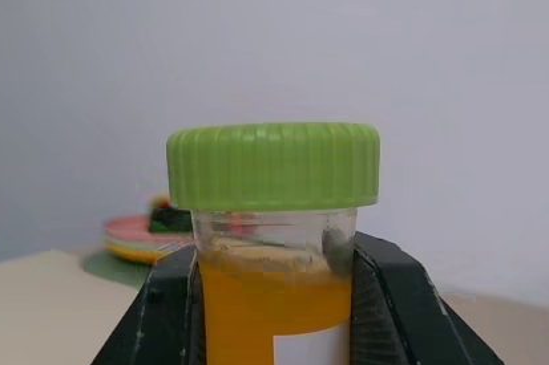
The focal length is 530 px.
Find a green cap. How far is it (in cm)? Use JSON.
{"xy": [254, 166], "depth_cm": 7.1}
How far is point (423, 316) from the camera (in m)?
0.068
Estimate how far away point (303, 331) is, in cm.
7.8
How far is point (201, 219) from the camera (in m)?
0.079
